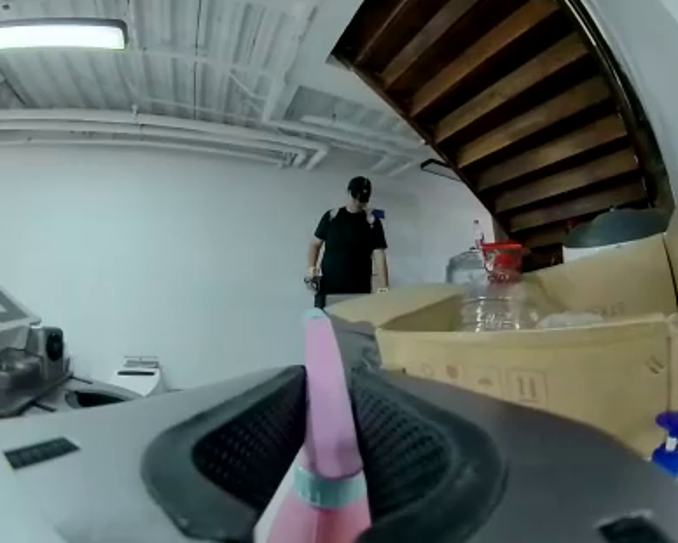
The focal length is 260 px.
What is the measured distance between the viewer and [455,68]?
4.165 feet

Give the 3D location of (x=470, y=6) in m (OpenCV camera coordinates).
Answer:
(0.703, -1.335, 0.868)

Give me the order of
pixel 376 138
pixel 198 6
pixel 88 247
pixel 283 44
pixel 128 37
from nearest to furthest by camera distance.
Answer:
pixel 128 37 < pixel 198 6 < pixel 283 44 < pixel 88 247 < pixel 376 138

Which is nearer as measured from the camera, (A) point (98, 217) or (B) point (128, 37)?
(B) point (128, 37)

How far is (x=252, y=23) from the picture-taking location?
1229 millimetres

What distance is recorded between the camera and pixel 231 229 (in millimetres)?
2300

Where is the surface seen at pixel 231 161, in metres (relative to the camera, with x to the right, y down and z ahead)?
(-1.060, -1.055, 2.321)

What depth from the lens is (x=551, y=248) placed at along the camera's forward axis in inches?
83.61

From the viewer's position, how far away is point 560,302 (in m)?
0.63

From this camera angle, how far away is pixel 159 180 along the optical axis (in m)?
2.02

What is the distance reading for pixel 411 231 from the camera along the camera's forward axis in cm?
331.8

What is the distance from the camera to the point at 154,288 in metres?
1.98

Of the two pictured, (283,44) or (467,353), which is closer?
(467,353)

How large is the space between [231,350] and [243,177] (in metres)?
1.62

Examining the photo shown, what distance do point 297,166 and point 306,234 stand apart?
2.461ft

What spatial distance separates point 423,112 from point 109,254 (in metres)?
2.77

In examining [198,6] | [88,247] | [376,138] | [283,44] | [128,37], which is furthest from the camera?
[376,138]

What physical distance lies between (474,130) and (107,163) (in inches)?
122.45

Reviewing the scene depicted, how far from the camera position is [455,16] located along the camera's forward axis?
96.0 cm

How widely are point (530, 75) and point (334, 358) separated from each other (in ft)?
6.10

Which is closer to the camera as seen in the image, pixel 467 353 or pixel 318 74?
pixel 467 353

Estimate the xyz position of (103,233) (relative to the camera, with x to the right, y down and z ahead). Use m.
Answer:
(-2.008, -0.259, 1.797)

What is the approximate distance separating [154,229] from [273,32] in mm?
1849
